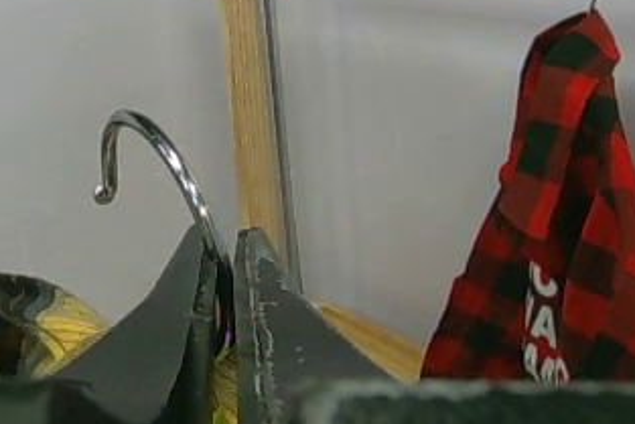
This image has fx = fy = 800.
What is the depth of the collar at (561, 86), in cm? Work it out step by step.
Physical size ~ 16.6 cm
Edge pixels: (509, 217), (592, 10)
Apparent size = sqrt((592 - 509)**2 + (217 - 10)**2) = 223 px
Distance from the camera = focal length * physical size / apparent size = 800 * 16.6 / 223 = 59.6 cm
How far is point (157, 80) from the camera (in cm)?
104.0
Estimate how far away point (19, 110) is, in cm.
92.7
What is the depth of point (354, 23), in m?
1.00
